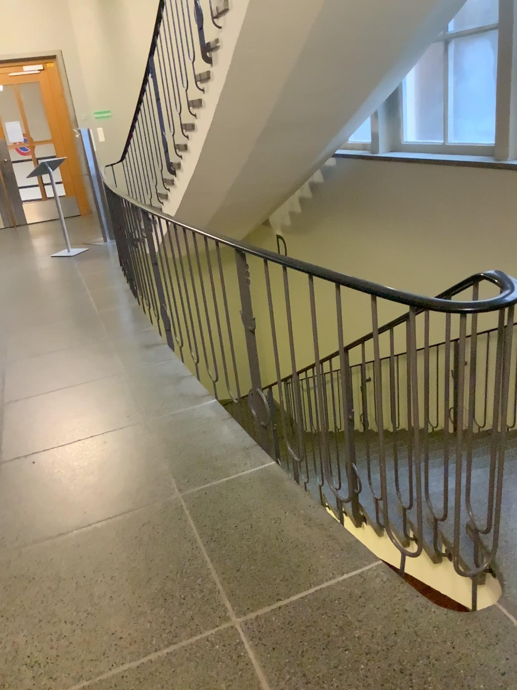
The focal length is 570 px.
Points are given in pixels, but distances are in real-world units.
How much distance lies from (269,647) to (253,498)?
660 millimetres

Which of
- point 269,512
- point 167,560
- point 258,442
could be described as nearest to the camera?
point 167,560

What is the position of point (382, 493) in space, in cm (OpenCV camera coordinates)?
(41, 51, 188)

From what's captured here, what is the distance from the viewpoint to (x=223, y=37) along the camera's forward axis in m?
3.59

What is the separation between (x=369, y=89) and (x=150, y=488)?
334 centimetres

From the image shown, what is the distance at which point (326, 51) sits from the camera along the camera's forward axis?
356 cm

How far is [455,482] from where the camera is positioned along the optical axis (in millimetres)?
1756

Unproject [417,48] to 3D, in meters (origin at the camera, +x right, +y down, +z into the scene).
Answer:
(1.07, -1.93, 3.83)

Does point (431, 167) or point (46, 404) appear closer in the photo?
point (46, 404)

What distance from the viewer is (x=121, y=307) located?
4.62 metres

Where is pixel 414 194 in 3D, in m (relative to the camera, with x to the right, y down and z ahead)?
(1.35, -1.23, 4.90)

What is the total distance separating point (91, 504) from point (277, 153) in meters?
3.57

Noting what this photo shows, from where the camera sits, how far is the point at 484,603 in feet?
5.37

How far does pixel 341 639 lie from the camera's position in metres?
1.57

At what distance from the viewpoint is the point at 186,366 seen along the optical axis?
10.8ft

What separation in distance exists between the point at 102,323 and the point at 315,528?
111 inches

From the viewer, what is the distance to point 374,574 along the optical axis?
1760 millimetres

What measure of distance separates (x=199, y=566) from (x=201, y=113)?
3.47m

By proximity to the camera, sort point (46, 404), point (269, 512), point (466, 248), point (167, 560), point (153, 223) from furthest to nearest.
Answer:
point (466, 248) > point (153, 223) > point (46, 404) > point (269, 512) > point (167, 560)

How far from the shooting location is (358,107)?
4473mm

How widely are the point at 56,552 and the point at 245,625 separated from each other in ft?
2.55

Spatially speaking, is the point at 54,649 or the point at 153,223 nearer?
the point at 54,649
